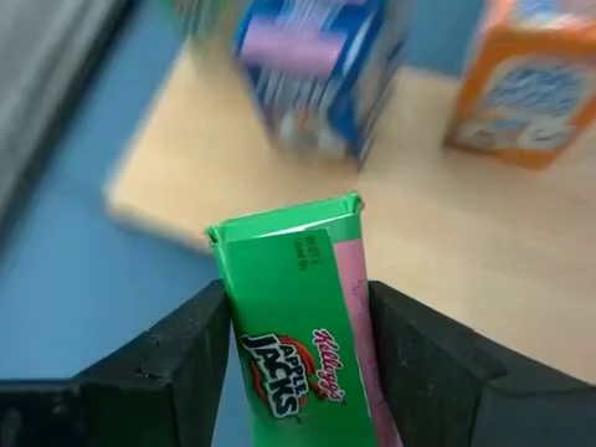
Between the green cereal box at (288,324) and pixel (504,173), the distance is 271 millimeters.
Of pixel (513,424) and the green cereal box at (288,324), the more remote from the camera is the green cereal box at (288,324).
From where the picture was taken, pixel (587,265) is about 285 millimeters away.
The depth at pixel (164,301) is 349 millimeters.
The distance from the camera to pixel (504,173) minus the distance to pixel (530,46) comes out to 101 millimeters.
Of pixel (251,234) and pixel (173,191), the one in front from the camera's view is pixel (251,234).
